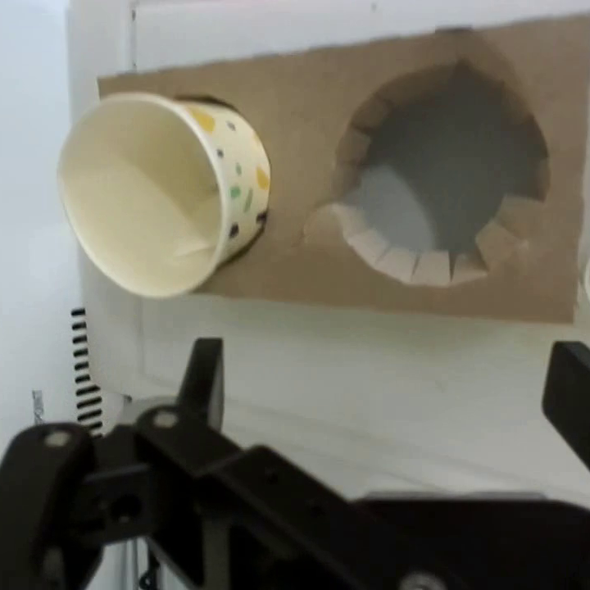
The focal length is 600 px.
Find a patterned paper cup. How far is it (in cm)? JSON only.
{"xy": [142, 197], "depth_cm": 28.9}
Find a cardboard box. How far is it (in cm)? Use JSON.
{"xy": [301, 164], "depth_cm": 25.6}
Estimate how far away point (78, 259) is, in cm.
44.0
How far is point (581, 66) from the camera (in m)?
0.199
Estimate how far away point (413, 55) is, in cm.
22.6
